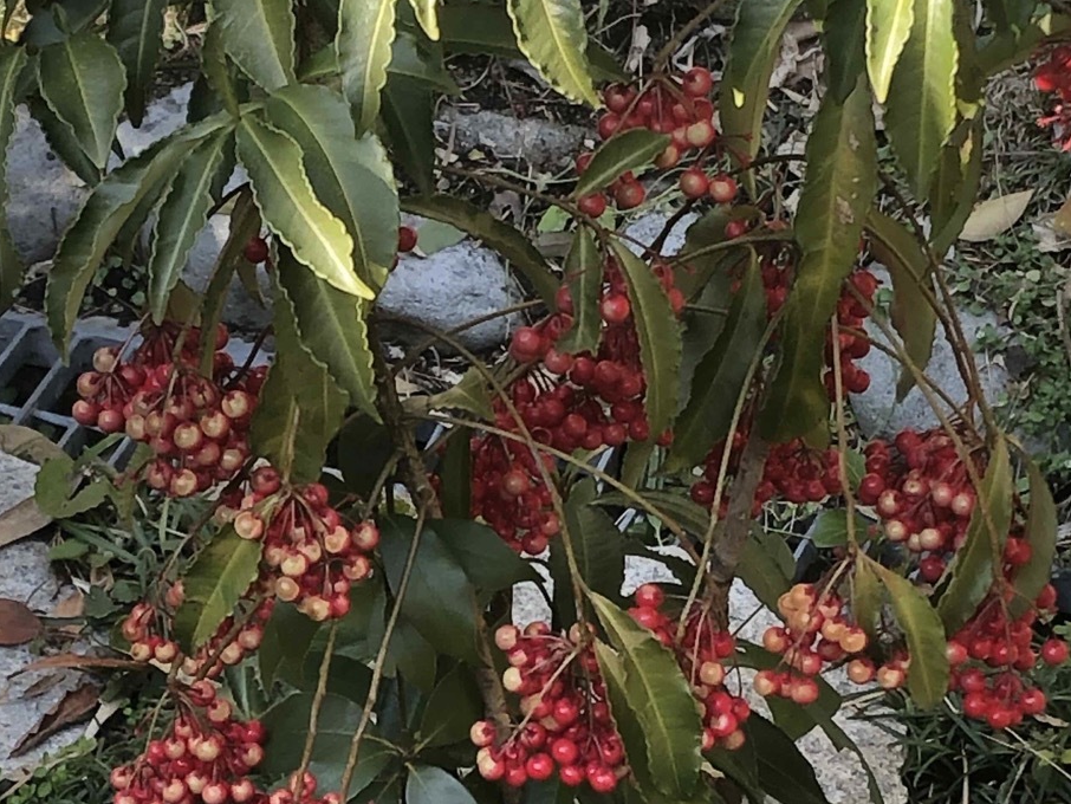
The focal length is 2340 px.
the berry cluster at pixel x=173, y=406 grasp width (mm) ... 84
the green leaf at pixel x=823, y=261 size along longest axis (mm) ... 163
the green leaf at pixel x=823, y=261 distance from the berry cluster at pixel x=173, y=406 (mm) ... 308
